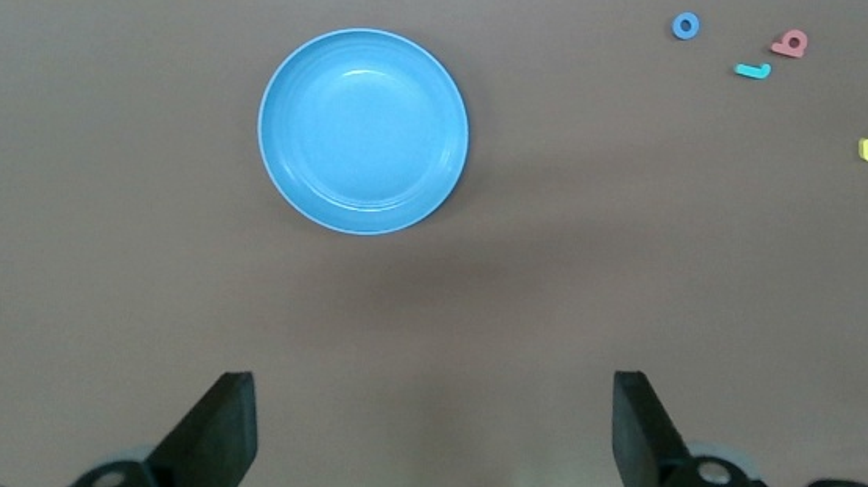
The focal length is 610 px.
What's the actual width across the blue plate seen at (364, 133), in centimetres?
19.9 cm
